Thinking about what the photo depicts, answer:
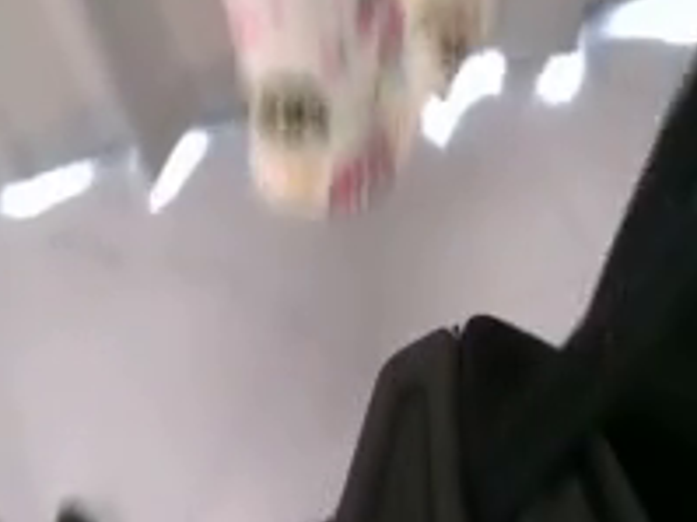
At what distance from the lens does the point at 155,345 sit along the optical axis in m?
1.338

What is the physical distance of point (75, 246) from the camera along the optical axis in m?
1.453

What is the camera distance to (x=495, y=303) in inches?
51.89

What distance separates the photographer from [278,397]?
1270mm

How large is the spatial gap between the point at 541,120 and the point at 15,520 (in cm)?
81.7

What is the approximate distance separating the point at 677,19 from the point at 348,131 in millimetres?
1144

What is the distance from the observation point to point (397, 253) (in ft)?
4.543

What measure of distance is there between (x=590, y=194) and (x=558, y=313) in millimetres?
190

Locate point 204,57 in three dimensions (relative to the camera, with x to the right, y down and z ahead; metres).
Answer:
(-0.183, -0.252, 1.488)

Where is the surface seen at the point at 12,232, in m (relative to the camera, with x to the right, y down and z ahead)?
(-0.431, -0.032, 1.479)

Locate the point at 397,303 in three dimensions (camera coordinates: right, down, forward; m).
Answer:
(0.056, 0.052, 1.336)

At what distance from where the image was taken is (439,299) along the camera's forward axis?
1332mm

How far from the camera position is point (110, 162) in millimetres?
1531

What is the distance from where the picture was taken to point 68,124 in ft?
4.866

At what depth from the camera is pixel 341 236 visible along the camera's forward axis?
1.417 m
